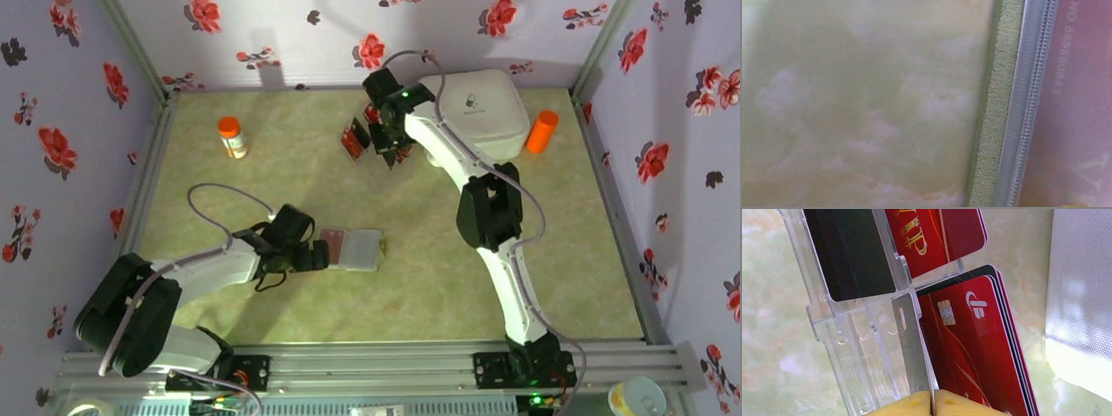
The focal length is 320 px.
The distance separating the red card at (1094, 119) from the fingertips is six centimetres.
